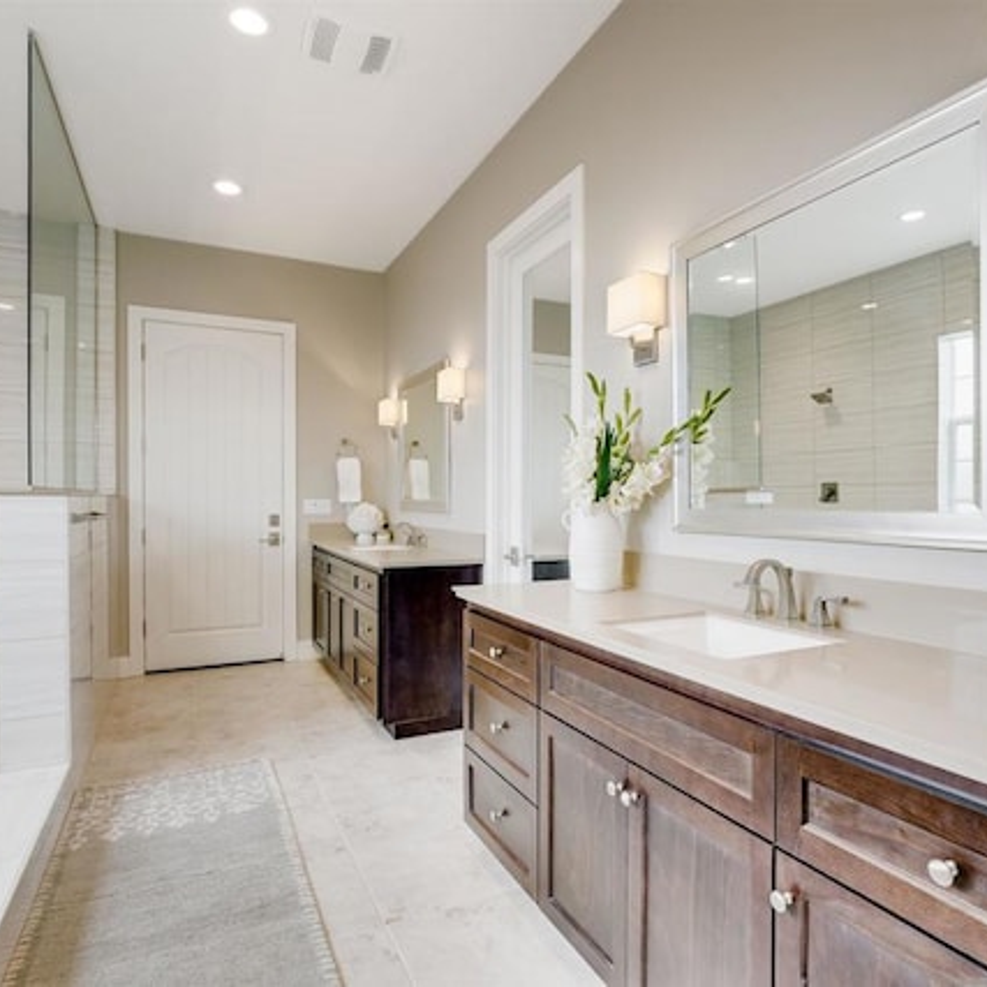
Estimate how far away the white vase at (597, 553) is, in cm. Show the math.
Edge pixels: (597, 503), (597, 592)
Real span ≈ 28.6 cm
Span in pixels = 592 - 503 = 89 px
Focal length ≈ 670 px
Depth = focal length · real span / span in pixels = 670 · 28.6 / 89 = 215.3 cm
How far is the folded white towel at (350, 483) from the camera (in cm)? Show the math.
Edge pixels: (347, 456), (349, 504)
Real span ≈ 34.5 cm
Span in pixels = √((349 - 347)² + (504 - 456)²) = 48 px
Depth = focal length · real span / span in pixels = 670 · 34.5 / 48 = 481.6 cm
